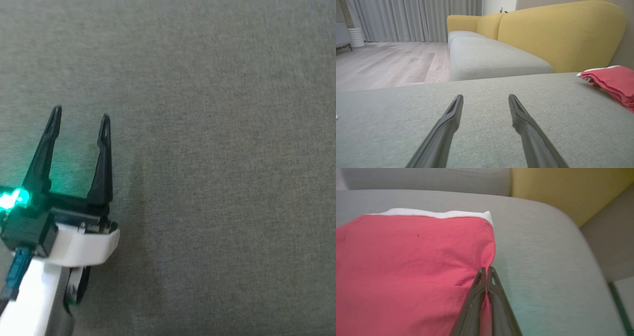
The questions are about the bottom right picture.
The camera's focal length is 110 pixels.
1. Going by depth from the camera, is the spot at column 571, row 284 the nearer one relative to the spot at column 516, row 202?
yes
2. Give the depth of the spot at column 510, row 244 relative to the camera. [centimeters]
20.9
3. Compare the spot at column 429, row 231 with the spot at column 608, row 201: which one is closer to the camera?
spot at column 429, row 231
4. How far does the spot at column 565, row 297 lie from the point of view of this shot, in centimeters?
18.0
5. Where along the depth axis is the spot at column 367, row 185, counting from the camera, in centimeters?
33.4
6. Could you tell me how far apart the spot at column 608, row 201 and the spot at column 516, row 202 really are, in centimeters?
34.3
